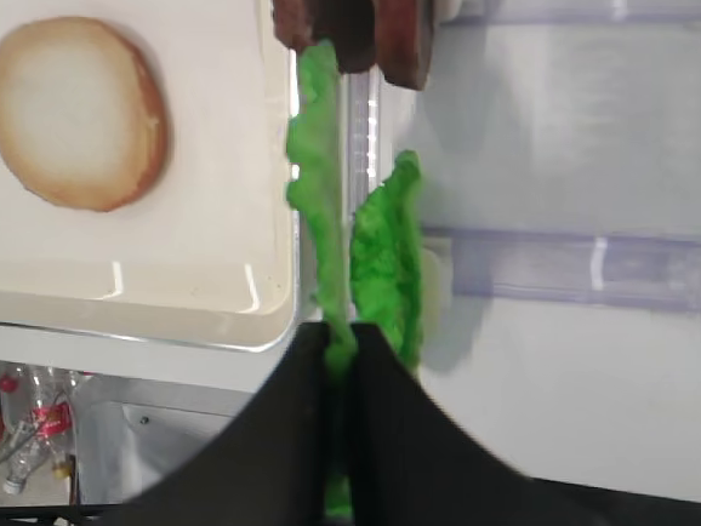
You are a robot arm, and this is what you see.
Query: Tell me the distance from the viewpoint to the meat patties at pixel column 348, row 10. I need it in meters. No need to be exact.
Result: 0.21 metres
Query: What depth does the camera see the spot at pixel column 288, row 72 at (meters)? No need to be exact.
Result: 0.28 metres
Query: How far do you reckon the spot at pixel column 288, row 72 is from the meat patties at pixel column 348, row 10 (meters)? No need to be exact.
Result: 0.07 metres
Query: Find the distance between the spot at pixel column 271, row 233 and the camera. I need it in meters. No need to be exact.
Result: 0.31 metres
Query: What is the distance between the spot at pixel column 170, row 16 and the spot at pixel column 563, row 478, measured point to point (meters)? No need to be exact.
Result: 0.31 metres
Query: What distance is the spot at pixel column 529, row 59 from the camera at (meters)? No need to be exact.
Result: 0.26 metres
Query: The spot at pixel column 170, row 16 — depth (meters)? No need to be exact.
Result: 0.29 metres
